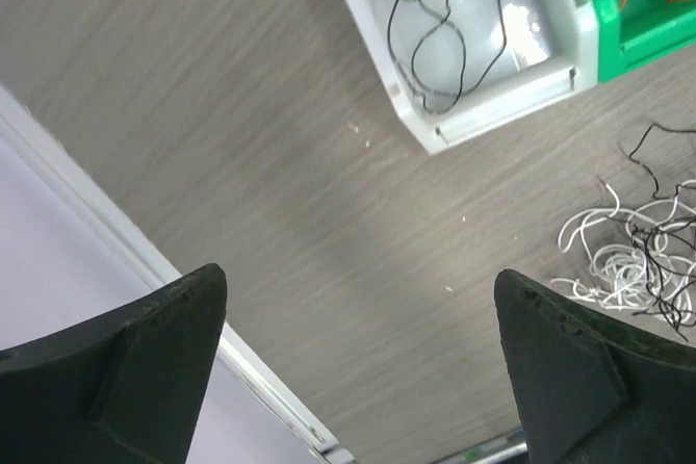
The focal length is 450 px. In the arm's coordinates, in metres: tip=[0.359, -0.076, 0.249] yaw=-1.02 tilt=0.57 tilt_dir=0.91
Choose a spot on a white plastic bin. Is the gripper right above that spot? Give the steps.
White plastic bin: pixel (481, 40)
Spot straight below the gripper: (424, 144)
Offset right in the image ≈ 0.036 m
Offset up in the image ≈ 0.079 m
Image right, in the arm's axes = (cos(yaw), sin(yaw)) = (cos(-1.02), sin(-1.02)) = (0.523, -0.852)
Image up, in the arm's axes = (-sin(yaw), cos(yaw)) = (0.852, 0.523)
Move = offset right · image right + offset up · image up = 0.036 · (0.523, -0.852) + 0.079 · (0.852, 0.523) = (0.086, 0.011) m
Goal = tip + move = (0.359, -0.076) + (0.086, 0.011) = (0.445, -0.065) m
Length of the move = √(0.086² + 0.011²) = 0.087 m
Lined up (within 0.02 m)? 0.087 ≥ 0.02, so no
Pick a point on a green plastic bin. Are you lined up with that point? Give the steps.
Green plastic bin: pixel (646, 31)
Spot straight below the gripper: (424, 144)
Offset right in the image ≈ 0.133 m
Offset up in the image ≈ 0.083 m
Image right, in the arm's axes = (cos(yaw), sin(yaw)) = (cos(-1.02), sin(-1.02)) = (0.523, -0.852)
Image up, in the arm's axes = (-sin(yaw), cos(yaw)) = (0.852, 0.523)
Move = offset right · image right + offset up · image up = 0.133 · (0.523, -0.852) + 0.083 · (0.852, 0.523) = (0.140, -0.070) m
Goal = tip + move = (0.359, -0.076) + (0.140, -0.070) = (0.499, -0.146) m
Length of the move = √(0.140² + (-0.070)²) = 0.157 m
Lined up (within 0.02 m)? 0.157 ≥ 0.02, so no
